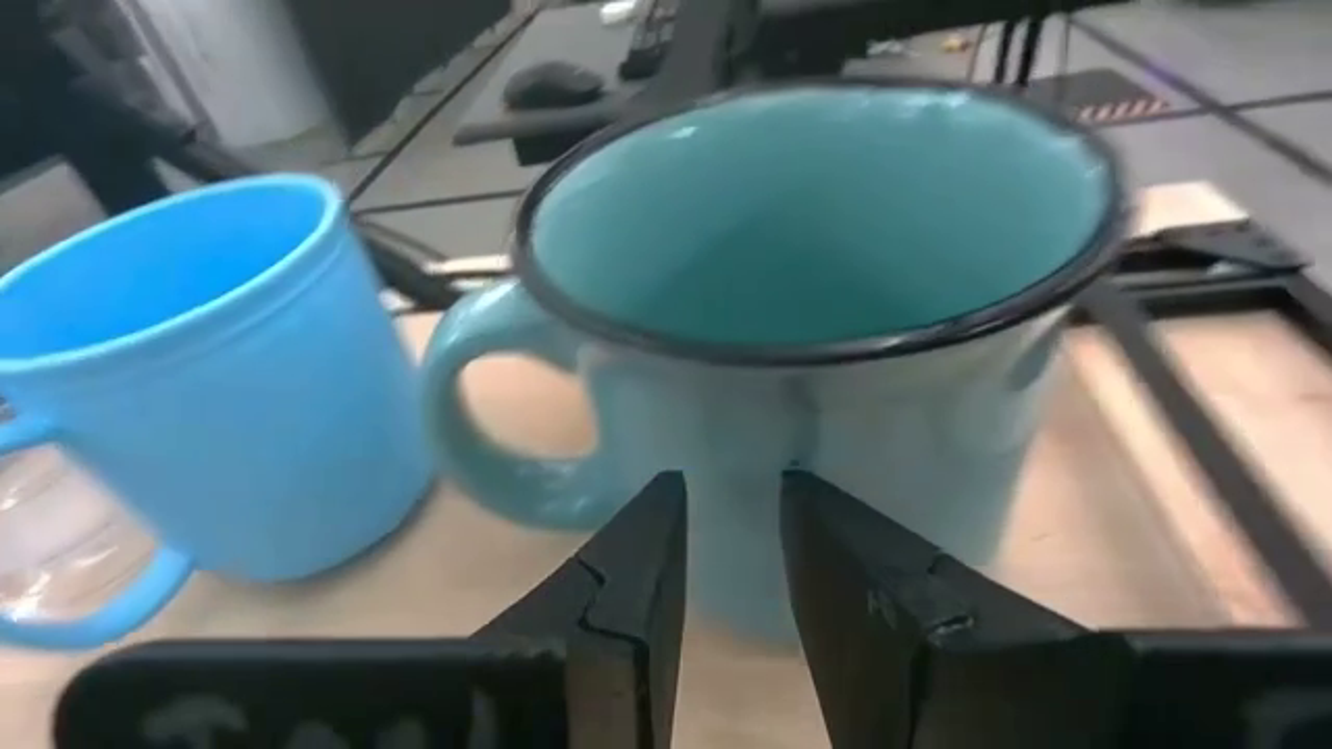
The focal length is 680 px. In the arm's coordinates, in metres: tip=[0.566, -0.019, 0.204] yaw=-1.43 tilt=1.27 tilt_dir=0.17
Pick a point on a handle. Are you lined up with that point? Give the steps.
Handle: pixel (136, 604)
Where the gripper would land if lowered vertically: (733, 490)
Offset right in the image ~ -0.147 m
Offset up in the image ~ 0.019 m, after correcting for the viewing angle (in raw pixels, the point is below the landing spot)
Image right, in the arm's axes = (cos(yaw), sin(yaw)) = (cos(-1.43), sin(-1.43)) = (0.140, -0.990)
Image up, in the arm's axes = (-sin(yaw), cos(yaw)) = (0.990, 0.140)
Move = offset right * image right + offset up * image up = -0.147 * (0.140, -0.990) + 0.019 * (0.990, 0.140) = (-0.002, 0.148) m
Target = tip + move = (0.566, -0.019) + (-0.002, 0.148) = (0.564, 0.129) m
Distance to move = sqrt((-0.002)**2 + 0.148**2) = 0.148 m
Lined up (within 0.02 m)? 0.148 >= 0.02, so no
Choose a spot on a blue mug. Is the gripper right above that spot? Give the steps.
Blue mug: pixel (211, 373)
Where the gripper would land if lowered vertically: (733, 490)
Offset right in the image ~ -0.105 m
Offset up in the image ~ 0.035 m
Image right, in the arm's axes = (cos(yaw), sin(yaw)) = (cos(-1.43), sin(-1.43)) = (0.140, -0.990)
Image up, in the arm's axes = (-sin(yaw), cos(yaw)) = (0.990, 0.140)
Move = offset right * image right + offset up * image up = -0.105 * (0.140, -0.990) + 0.035 * (0.990, 0.140) = (0.020, 0.109) m
Target = tip + move = (0.566, -0.019) + (0.020, 0.109) = (0.586, 0.090) m
Distance to move = sqrt(0.020**2 + 0.109**2) = 0.111 m
Lined up (within 0.02 m)? 0.111 >= 0.02, so no
